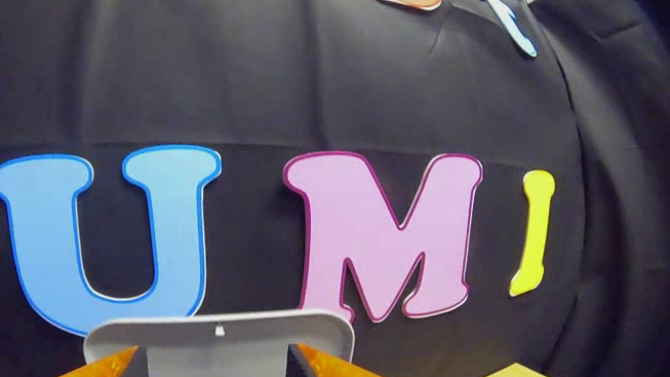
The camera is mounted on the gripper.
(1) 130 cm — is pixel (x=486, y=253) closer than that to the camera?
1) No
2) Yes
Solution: 2)
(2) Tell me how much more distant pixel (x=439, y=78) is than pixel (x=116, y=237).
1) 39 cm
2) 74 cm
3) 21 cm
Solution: 3)
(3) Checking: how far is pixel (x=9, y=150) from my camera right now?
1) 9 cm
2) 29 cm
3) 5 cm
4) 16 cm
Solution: 2)
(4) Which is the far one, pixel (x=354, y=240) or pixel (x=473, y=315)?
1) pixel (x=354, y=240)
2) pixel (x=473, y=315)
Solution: 2)
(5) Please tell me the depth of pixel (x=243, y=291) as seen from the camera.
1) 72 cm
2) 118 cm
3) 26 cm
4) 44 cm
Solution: 4)
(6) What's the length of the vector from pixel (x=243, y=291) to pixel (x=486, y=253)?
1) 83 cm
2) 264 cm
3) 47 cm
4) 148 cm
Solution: 3)
